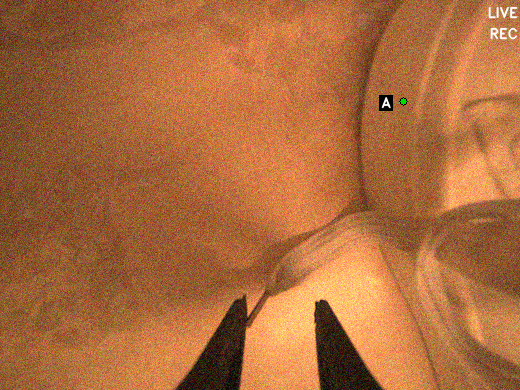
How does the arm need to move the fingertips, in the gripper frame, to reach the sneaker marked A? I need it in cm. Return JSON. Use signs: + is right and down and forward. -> {"right_cm": 4.8, "down_cm": -7.8, "forward_cm": 2.7}
